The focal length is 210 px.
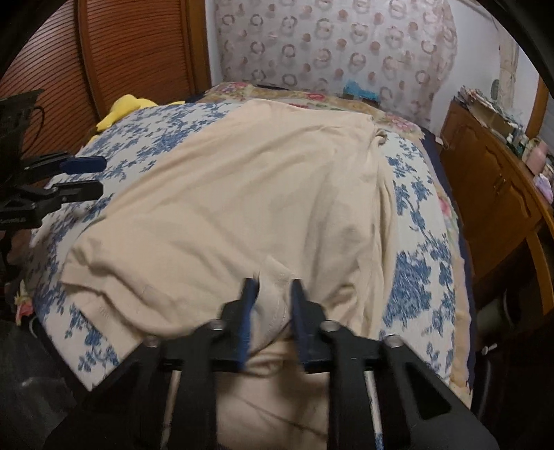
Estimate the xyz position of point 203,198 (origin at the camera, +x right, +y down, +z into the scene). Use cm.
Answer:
(-5.7, -2.6, 17.4)

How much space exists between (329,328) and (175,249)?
0.357 ft

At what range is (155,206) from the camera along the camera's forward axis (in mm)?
168

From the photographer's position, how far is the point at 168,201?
173 mm

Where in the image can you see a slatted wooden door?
(104, 55)

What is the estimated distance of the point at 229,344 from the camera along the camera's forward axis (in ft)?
0.23

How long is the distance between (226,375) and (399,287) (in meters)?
0.14

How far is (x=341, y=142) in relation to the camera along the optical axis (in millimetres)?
211

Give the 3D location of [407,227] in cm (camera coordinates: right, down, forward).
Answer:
(13.2, -0.2, 17.6)

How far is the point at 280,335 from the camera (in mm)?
105

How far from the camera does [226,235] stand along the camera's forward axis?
14.9 centimetres

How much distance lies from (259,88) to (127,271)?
1.49 meters

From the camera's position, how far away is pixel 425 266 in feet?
0.49

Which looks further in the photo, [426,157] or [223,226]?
[426,157]

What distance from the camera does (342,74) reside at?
4.879 feet

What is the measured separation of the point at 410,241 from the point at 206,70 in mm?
2468

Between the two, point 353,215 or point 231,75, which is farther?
point 231,75

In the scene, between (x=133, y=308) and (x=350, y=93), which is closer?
(x=133, y=308)
